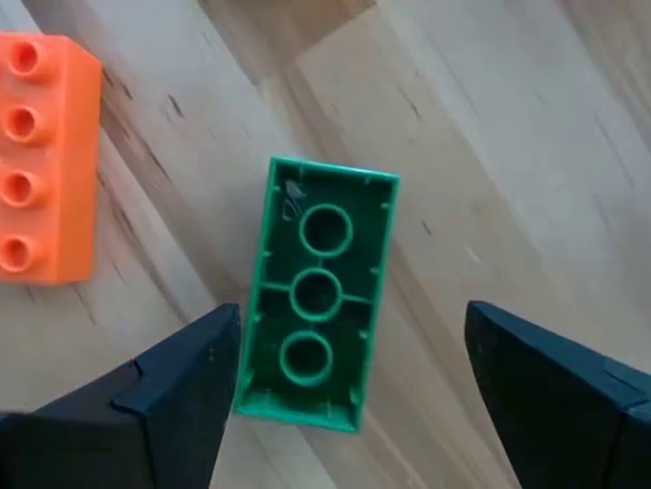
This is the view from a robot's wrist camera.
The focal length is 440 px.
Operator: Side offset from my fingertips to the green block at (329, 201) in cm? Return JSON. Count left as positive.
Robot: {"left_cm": 0.7}
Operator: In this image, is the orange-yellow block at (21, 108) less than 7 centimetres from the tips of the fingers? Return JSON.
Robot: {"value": false}
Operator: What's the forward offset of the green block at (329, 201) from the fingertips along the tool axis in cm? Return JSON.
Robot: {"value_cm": 1.4}
